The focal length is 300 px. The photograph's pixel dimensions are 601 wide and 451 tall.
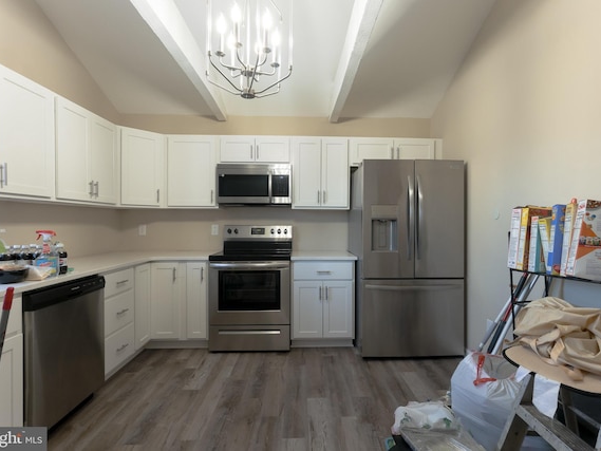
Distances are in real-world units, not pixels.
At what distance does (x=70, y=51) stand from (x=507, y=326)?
13.6 ft

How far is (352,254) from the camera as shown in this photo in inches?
127

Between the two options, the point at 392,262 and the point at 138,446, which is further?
the point at 392,262

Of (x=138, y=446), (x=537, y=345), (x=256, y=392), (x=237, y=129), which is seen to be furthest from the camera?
(x=237, y=129)

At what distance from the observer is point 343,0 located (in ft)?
7.98

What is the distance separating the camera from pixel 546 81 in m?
1.89

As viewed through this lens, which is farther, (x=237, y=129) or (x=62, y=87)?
(x=237, y=129)

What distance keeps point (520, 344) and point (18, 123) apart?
2904 mm

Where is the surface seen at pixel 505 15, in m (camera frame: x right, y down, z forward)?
(1.58, -1.61, 2.28)

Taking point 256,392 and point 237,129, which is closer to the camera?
point 256,392

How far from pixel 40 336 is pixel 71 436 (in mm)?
640

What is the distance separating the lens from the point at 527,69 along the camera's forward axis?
2.05 metres

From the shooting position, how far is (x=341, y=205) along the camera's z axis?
10.9ft

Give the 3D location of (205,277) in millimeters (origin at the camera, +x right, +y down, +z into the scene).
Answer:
(-922, 504, 3012)

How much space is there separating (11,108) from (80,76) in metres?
1.38

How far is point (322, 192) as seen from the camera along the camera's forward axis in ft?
10.9

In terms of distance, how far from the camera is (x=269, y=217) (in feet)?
11.8

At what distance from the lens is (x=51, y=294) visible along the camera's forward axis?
5.79 ft

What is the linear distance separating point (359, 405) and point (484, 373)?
34.1 inches

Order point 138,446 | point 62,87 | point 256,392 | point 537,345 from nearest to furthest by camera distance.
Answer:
point 537,345, point 138,446, point 256,392, point 62,87

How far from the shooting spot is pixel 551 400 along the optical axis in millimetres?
1148

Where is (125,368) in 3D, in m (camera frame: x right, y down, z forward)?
(-1.49, 1.22, 2.67)

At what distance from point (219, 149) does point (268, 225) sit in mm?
996
